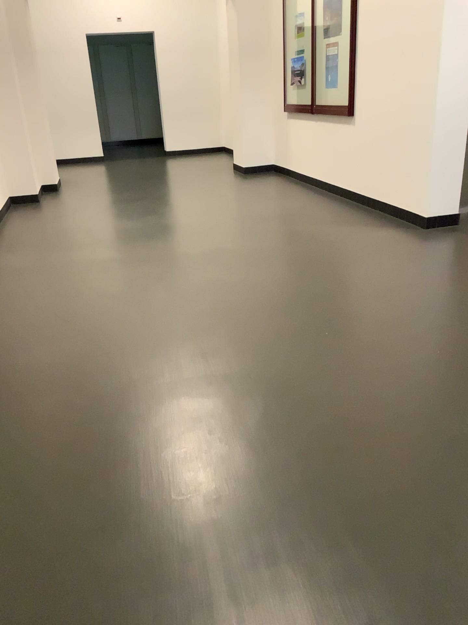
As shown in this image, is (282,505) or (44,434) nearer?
(282,505)

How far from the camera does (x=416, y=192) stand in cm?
416

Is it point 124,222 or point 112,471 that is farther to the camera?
point 124,222

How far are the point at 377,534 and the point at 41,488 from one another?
39.8 inches

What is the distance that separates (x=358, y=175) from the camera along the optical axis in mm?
4957

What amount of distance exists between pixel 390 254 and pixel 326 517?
2.52 meters

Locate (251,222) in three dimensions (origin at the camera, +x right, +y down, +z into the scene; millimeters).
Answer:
(161, -741, 4613)

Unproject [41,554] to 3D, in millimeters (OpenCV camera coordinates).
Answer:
(-509, 659, 1378)

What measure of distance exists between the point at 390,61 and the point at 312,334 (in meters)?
2.89

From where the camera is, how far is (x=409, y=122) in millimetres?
4102

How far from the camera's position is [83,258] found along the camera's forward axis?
391cm

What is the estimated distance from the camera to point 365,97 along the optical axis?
4672 millimetres

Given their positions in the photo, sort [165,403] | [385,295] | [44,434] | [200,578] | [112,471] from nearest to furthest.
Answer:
[200,578], [112,471], [44,434], [165,403], [385,295]

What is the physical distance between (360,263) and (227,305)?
1073 mm

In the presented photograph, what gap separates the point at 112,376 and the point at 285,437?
2.81 ft

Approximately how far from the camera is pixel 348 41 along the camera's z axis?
4867 millimetres

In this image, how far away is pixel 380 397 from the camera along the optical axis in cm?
198

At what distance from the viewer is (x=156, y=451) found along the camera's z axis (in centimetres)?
175

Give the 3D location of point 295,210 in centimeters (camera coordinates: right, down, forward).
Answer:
(59, -91, 497)

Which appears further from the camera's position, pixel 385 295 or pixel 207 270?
pixel 207 270

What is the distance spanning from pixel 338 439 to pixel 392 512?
351 millimetres

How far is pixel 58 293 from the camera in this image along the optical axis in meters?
3.27

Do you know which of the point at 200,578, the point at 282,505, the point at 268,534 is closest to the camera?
the point at 200,578
